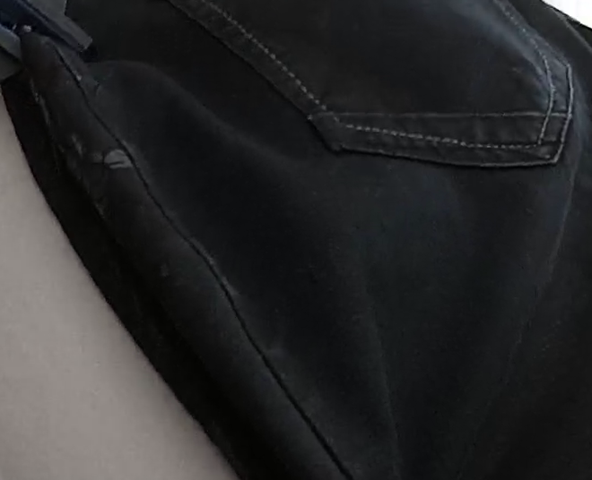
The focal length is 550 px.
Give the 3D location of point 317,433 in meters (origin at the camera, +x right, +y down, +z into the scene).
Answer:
(0.005, 0.047, 0.129)

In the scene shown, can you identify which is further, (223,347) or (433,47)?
(433,47)

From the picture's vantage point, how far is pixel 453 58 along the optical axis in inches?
7.87

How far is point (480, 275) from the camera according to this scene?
16.2 centimetres

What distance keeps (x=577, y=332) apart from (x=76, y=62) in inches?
7.81

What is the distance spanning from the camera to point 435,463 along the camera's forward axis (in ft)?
0.442

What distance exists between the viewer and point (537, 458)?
0.136m

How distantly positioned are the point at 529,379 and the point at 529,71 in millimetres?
124

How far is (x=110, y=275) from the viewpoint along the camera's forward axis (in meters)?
0.159

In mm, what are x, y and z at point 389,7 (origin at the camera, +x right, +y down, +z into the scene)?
(33, -96, 210)

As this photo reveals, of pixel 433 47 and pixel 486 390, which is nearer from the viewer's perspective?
pixel 486 390

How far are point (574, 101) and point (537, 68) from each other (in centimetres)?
2.0

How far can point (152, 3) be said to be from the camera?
0.727 ft

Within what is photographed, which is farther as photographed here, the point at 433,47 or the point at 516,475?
the point at 433,47

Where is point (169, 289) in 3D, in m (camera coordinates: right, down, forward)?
(-0.035, 0.012, 0.150)

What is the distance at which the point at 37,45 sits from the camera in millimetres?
184

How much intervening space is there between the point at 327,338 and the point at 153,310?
0.167 feet

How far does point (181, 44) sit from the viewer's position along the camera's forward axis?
0.210m

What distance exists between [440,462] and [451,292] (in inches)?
2.00

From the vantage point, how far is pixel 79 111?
173 millimetres

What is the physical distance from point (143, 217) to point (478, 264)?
3.95 inches
